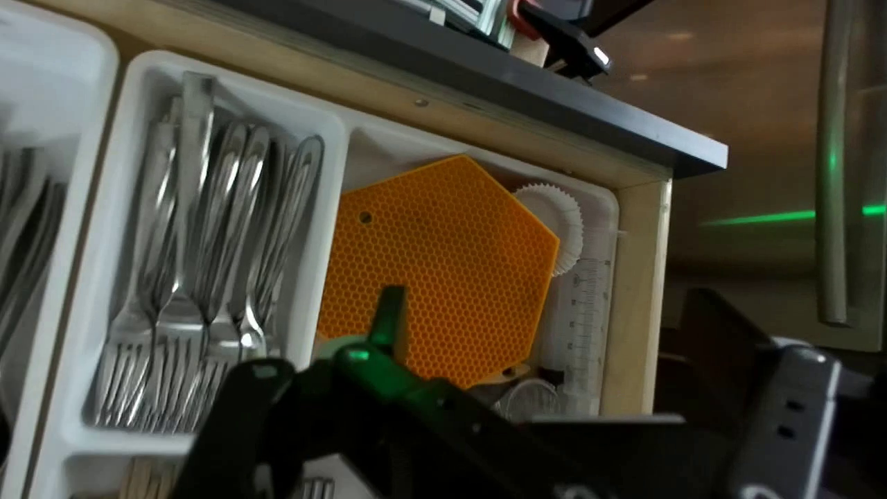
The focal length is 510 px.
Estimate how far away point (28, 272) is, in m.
0.280
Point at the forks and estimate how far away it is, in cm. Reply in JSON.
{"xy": [181, 319], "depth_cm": 30.0}
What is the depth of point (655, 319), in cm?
39.0
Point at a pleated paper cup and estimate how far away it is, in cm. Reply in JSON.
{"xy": [567, 225], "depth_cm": 40.6}
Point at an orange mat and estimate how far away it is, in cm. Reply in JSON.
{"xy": [443, 270], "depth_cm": 37.6}
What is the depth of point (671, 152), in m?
0.370
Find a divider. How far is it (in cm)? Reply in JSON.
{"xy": [326, 229], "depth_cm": 32.6}
